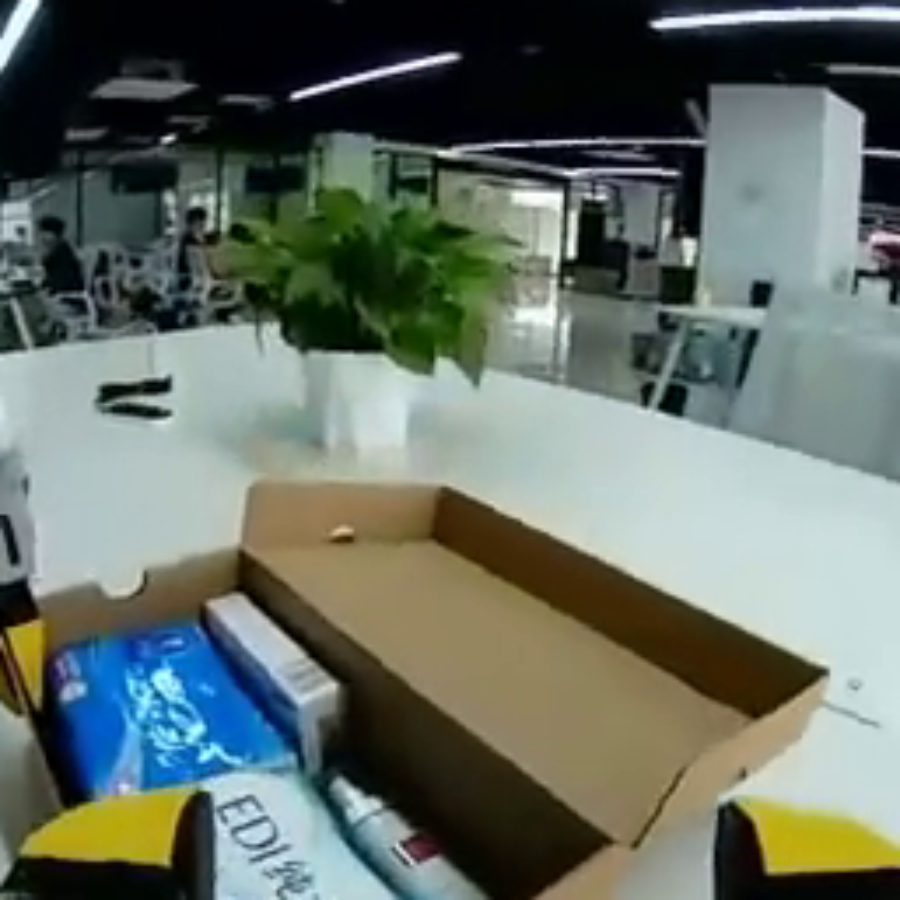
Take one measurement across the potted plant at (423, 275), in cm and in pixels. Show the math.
Real size ≈ 27.6 cm
Endpoints: (298, 348), (495, 235)
Size in pixels = √((495 - 298)² + (348 - 235)²) = 227 px
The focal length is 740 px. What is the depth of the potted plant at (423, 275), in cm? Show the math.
Depth = focal length × real size / size in pixels = 740 × 27.6 / 227 = 90.0 cm
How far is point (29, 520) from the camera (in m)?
0.332
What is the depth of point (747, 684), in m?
0.346
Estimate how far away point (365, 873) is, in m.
0.232
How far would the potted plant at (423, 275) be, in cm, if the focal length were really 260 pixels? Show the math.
Depth = focal length × real size / size in pixels = 260 × 27.6 / 227 = 31.6 cm
